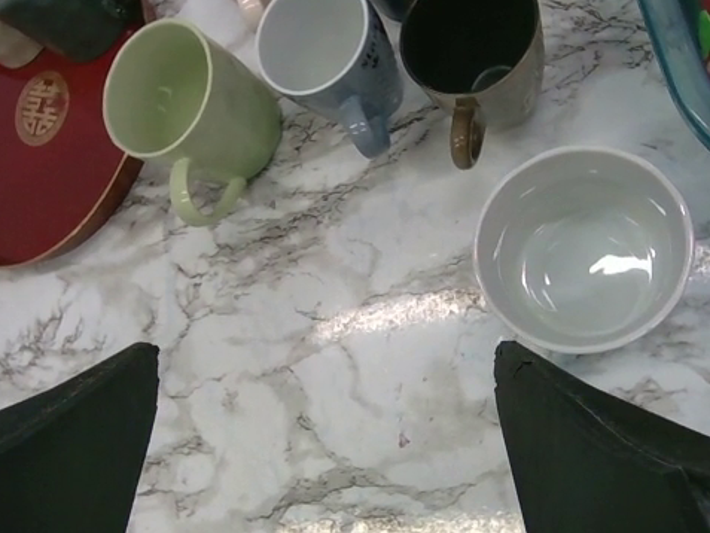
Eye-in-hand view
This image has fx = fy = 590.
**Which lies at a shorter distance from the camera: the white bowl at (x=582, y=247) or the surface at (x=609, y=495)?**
The surface at (x=609, y=495)

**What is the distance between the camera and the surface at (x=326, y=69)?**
About 35.1 cm

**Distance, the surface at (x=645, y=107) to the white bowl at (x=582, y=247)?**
About 8.4 cm

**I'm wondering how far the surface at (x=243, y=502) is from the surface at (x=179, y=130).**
About 26.1 cm

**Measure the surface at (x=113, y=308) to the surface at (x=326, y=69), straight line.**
About 26.0 cm

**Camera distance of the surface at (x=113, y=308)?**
About 46.6 cm

